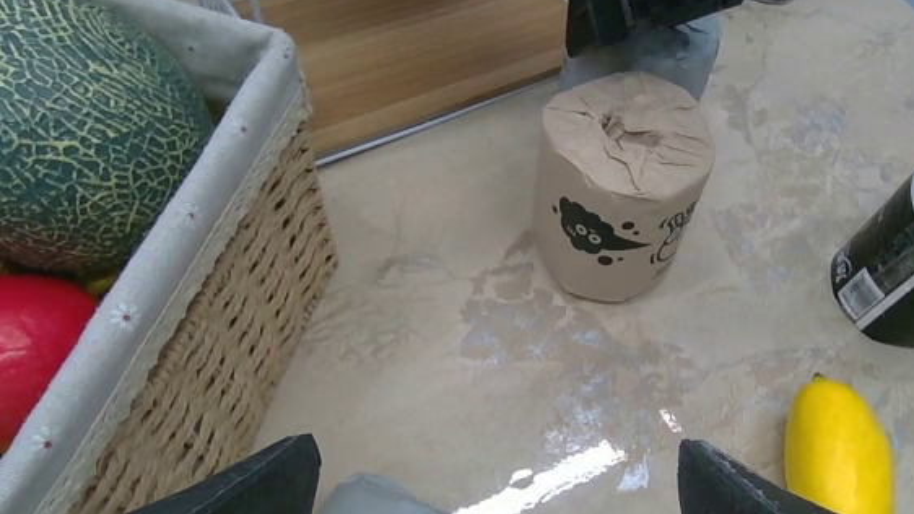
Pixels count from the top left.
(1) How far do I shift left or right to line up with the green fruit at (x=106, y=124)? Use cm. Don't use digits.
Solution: left: fifteen centimetres
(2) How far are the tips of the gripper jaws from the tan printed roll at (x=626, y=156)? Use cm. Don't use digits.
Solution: twenty-seven centimetres
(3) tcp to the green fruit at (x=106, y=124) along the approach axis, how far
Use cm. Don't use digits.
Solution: fifteen centimetres
